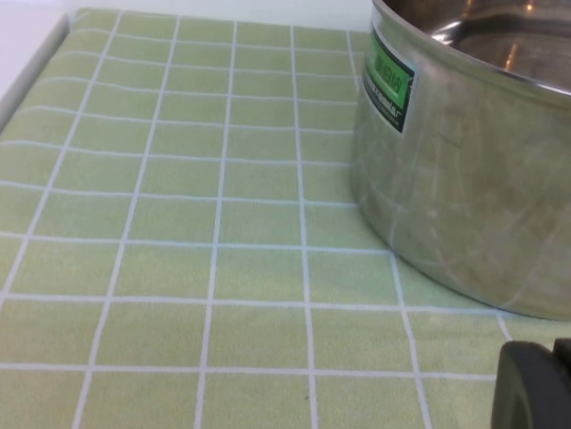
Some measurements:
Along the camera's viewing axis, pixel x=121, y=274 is 13.9 in out.
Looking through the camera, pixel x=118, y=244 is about 14.6 in away.
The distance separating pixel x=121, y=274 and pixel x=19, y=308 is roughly 2.1 in.
